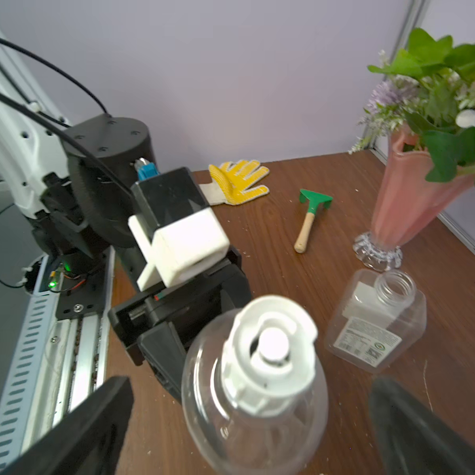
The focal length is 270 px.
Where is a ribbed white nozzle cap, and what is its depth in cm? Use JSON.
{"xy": [269, 353], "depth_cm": 8.0}
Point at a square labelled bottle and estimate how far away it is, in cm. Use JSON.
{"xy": [376, 325], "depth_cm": 31.6}
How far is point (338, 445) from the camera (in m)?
0.337
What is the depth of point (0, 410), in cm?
35.1
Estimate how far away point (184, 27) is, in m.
0.536
